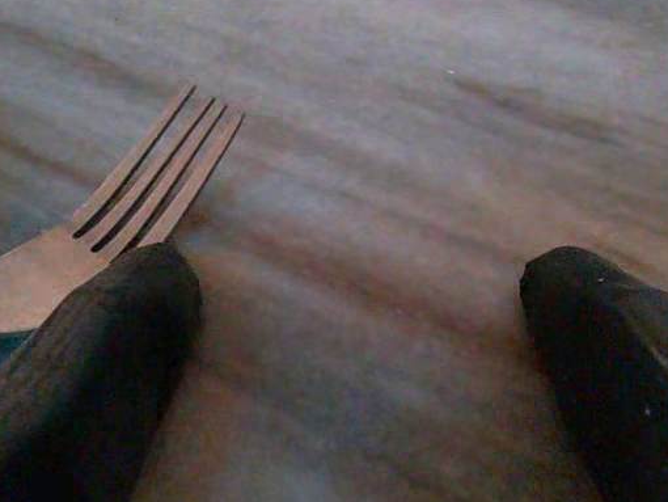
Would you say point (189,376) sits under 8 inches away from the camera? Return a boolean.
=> true
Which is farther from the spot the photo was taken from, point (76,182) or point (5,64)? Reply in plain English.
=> Farther: point (5,64)
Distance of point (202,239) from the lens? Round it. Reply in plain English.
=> 4 inches, roughly.
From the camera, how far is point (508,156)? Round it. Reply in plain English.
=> Maybe 5 inches.
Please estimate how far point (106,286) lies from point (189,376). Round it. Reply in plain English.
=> Approximately 1 inch.
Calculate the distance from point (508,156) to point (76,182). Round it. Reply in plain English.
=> Roughly 4 inches.
